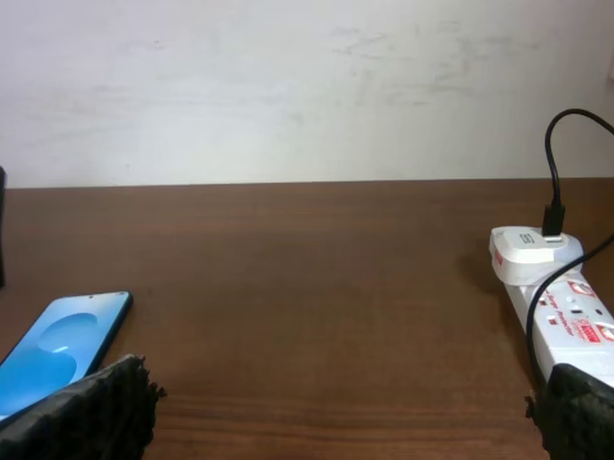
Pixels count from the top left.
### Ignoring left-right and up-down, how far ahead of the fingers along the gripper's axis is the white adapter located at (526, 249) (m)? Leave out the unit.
0.237

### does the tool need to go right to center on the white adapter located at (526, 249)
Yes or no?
Yes.

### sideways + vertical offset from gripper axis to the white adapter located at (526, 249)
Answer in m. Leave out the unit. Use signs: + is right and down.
0.146, 0.089

